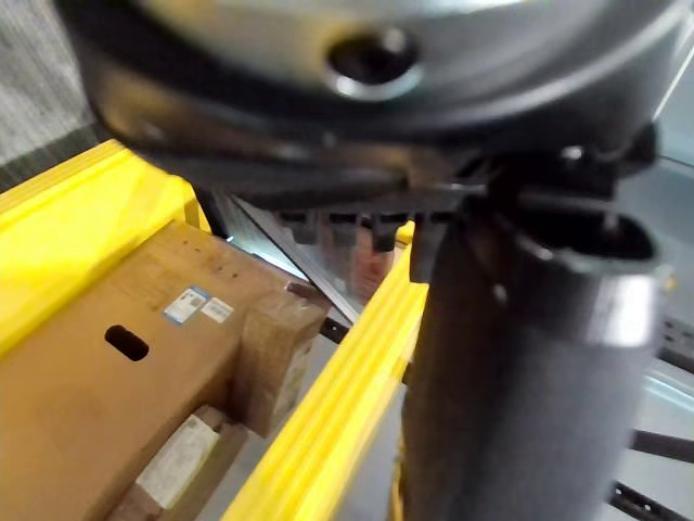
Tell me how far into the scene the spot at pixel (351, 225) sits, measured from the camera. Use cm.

about 9.7 cm

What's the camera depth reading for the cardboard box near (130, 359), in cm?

about 48.5 cm

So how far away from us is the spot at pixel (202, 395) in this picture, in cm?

about 46.9 cm

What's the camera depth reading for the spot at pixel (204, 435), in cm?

about 44.2 cm

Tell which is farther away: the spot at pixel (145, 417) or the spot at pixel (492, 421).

the spot at pixel (145, 417)

